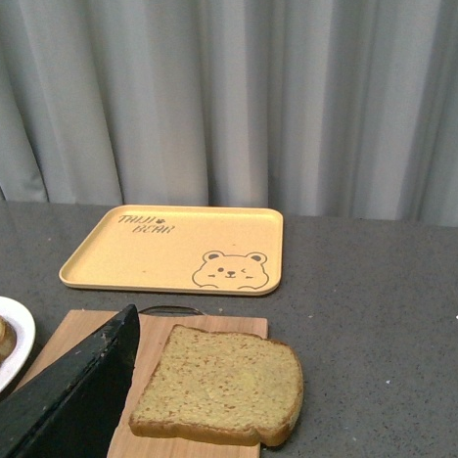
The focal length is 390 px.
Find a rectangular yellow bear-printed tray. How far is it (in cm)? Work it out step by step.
Position in the image: (147, 248)
Opposite edges: (79, 246), (281, 252)
Size in pixels = √((281 - 79)² + (252 - 246)²) = 202 px
Actual size ≈ 31.4 cm
Depth = focal length × actual size / size in pixels = 390 × 31.4 / 202 = 60.6 cm
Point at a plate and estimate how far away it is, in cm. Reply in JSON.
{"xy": [17, 315], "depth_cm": 44.5}
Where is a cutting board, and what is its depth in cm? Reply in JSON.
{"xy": [79, 323], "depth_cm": 45.2}
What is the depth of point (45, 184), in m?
0.751
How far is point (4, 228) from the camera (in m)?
0.672
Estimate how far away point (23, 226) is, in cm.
67.8
